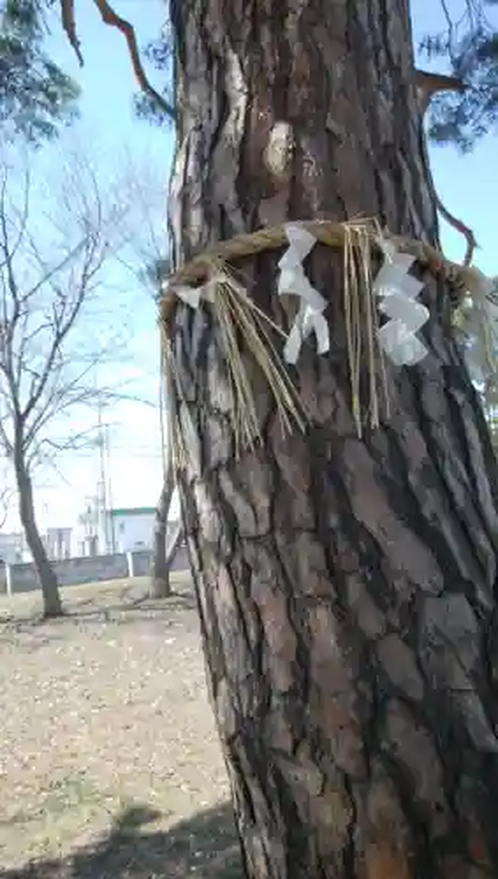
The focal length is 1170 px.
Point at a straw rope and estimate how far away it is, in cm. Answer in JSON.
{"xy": [263, 326], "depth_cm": 220.1}
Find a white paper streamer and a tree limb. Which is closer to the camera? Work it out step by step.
White paper streamer: at (305, 292), depth ≈ 216.6 cm
Tree limb: at (424, 101), depth ≈ 278.0 cm
Comparison: 216.6 < 278.0
Answer: white paper streamer
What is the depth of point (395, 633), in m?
2.076
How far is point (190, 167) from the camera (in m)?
2.361
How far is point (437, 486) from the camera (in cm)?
216.1
